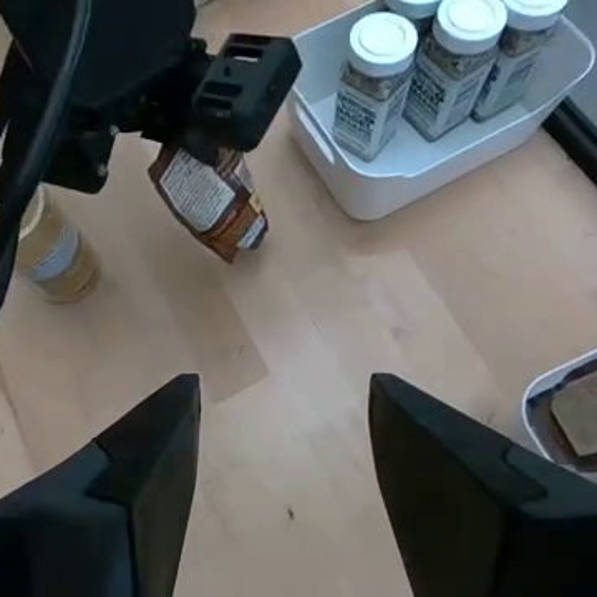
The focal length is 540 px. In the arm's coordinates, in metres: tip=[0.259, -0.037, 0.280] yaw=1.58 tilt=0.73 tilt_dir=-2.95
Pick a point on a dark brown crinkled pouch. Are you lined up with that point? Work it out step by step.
Dark brown crinkled pouch: at (208, 199)
Where the gripper would land if lowered straight down: (314, 471)
Offset right in the image ≈ -0.058 m
Offset up in the image ≈ 0.164 m
Image right, in the arm's axes = (cos(yaw), sin(yaw)) = (cos(1.58), sin(1.58)) = (-0.009, 1.000)
Image up, in the arm's axes = (-sin(yaw), cos(yaw)) = (-1.000, -0.009)
Move = offset right × image right + offset up × image up = -0.058 × (-0.009, 1.000) + 0.164 × (-1.000, -0.009) = (-0.163, -0.059) m
Goal = tip + move = (0.259, -0.037) + (-0.163, -0.059) = (0.096, -0.096) m
Distance to move = √((-0.163)² + (-0.059)²) = 0.173 m
Lined up (within 0.02 m)? 0.173 ≥ 0.02, so no
